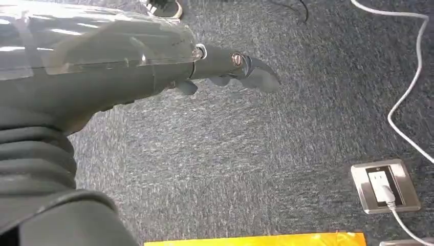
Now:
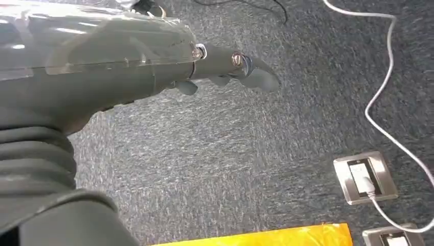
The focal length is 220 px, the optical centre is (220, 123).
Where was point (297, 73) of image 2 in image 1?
[315, 74]
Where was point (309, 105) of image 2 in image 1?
[327, 108]
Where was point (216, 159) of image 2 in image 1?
[228, 158]
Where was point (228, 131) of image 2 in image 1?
[241, 131]
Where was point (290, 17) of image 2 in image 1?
[311, 14]
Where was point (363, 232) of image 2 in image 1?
[380, 243]
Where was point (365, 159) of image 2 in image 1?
[386, 166]
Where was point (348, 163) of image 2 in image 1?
[367, 170]
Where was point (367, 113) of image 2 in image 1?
[389, 118]
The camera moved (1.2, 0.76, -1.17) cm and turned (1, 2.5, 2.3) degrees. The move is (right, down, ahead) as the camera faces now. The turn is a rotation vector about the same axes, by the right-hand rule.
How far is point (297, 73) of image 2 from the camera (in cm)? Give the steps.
In image 1: (315, 74)
Lens distortion: small
Without the rotation = (315, 74) rotated by (-1, -2.5, -2.3) degrees = (302, 75)
Parallax in x = 302 - 297 = 5 px, too small to triangulate
Depth by eye ≈ 63.7 cm
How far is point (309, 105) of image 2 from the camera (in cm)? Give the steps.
In image 1: (327, 108)
Lens distortion: small
Without the rotation = (327, 108) rotated by (-1, -2.5, -2.3) degrees = (315, 108)
Parallax in x = 315 - 309 = 6 px, too small to triangulate
Depth by eye ≈ 60.0 cm
